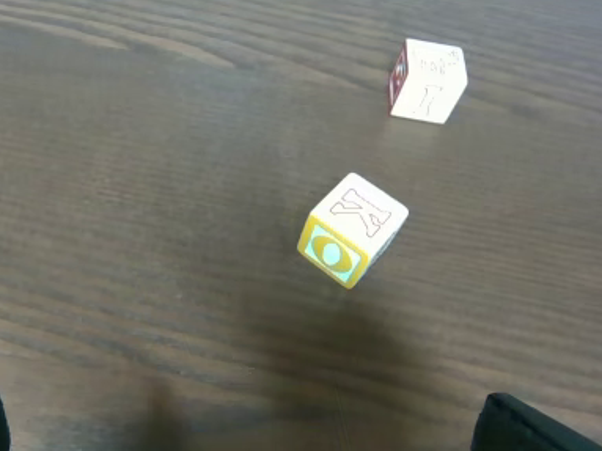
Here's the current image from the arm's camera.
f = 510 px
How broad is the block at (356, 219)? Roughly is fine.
3 cm
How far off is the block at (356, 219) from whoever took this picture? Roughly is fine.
20 cm
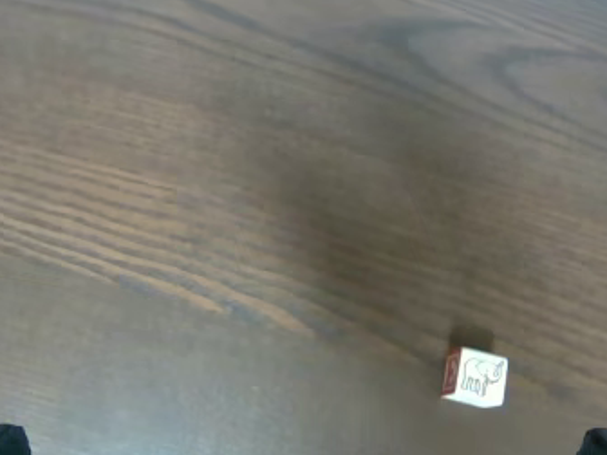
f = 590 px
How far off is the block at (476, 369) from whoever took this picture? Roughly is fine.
36 cm
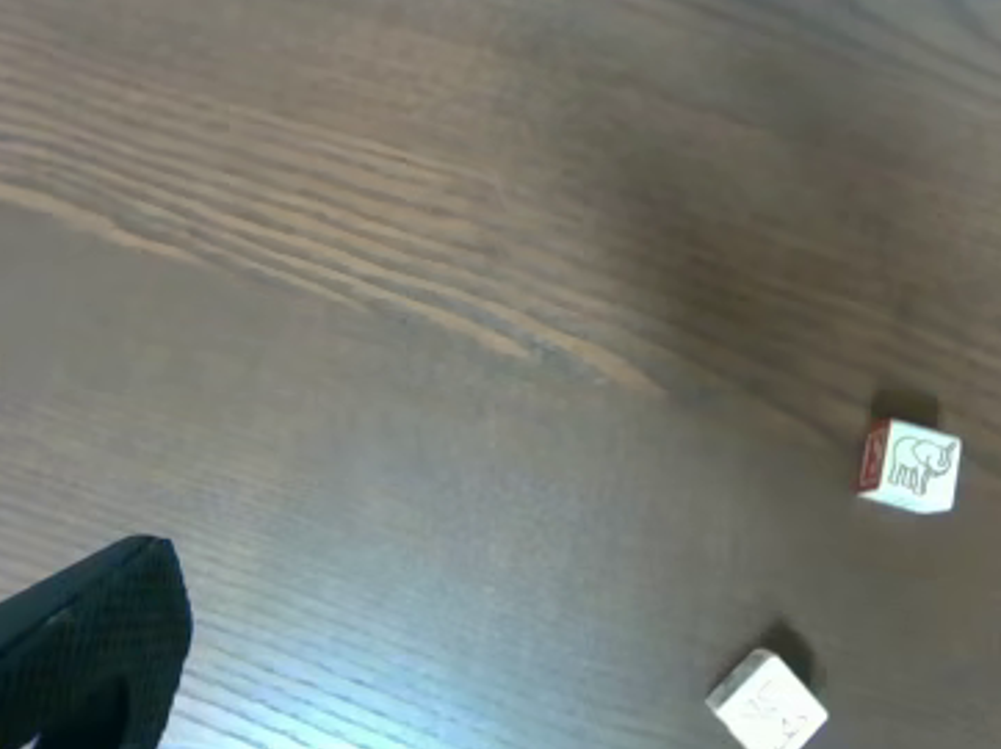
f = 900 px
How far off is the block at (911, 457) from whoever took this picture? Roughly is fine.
36 cm
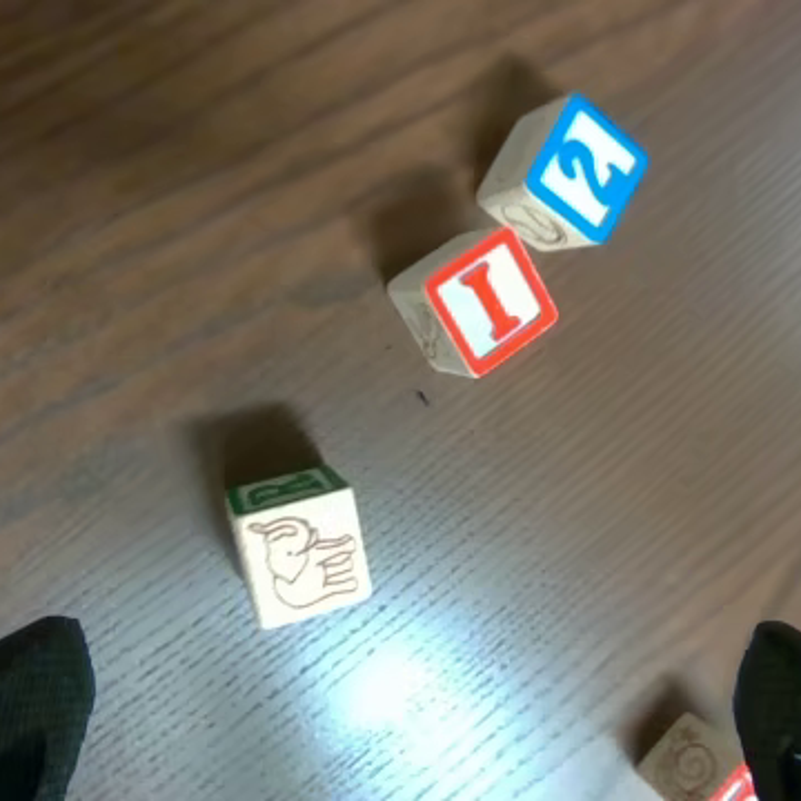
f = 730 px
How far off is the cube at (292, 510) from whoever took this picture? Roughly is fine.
18 cm
